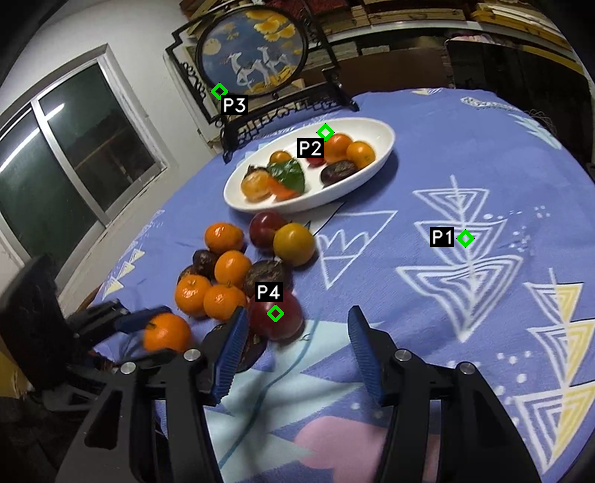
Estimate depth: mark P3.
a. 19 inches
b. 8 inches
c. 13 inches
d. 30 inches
a
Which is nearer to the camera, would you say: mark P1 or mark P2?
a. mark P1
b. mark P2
a
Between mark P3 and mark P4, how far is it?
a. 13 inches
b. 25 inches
b
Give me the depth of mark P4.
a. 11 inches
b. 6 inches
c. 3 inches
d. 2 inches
b
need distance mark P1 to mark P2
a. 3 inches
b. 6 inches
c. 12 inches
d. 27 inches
c
